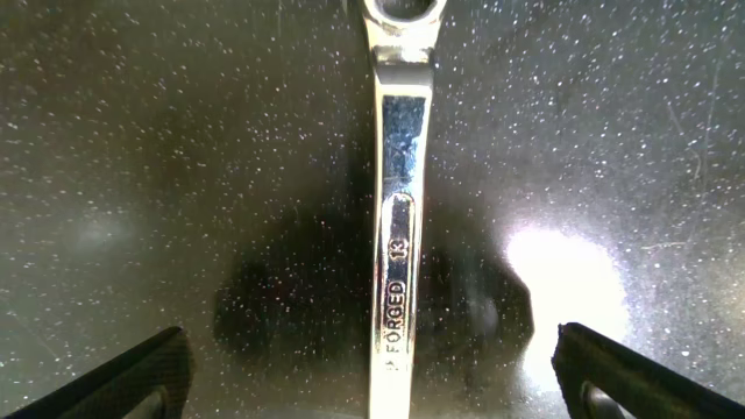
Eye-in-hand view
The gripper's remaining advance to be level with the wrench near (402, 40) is 0.036 meters.
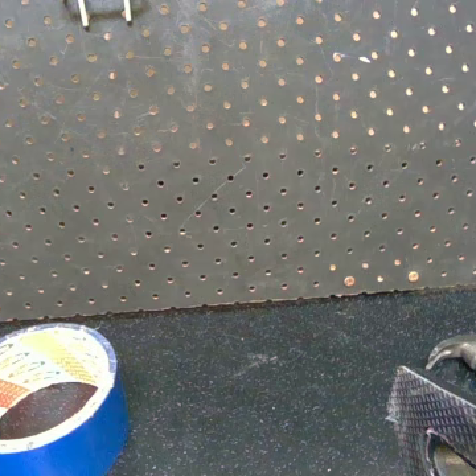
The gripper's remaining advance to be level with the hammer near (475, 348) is 0.141 meters.
